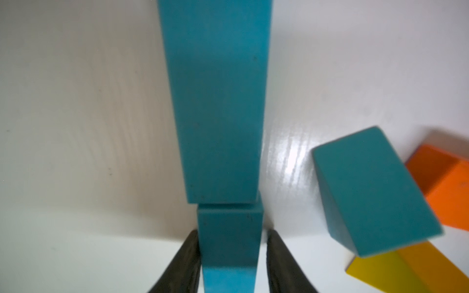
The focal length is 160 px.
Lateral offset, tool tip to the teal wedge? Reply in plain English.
The left-right offset of the teal wedge with respect to the end effector is 0.056 m right.

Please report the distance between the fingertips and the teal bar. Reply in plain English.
The teal bar is located 0.021 m from the end effector's fingertips.

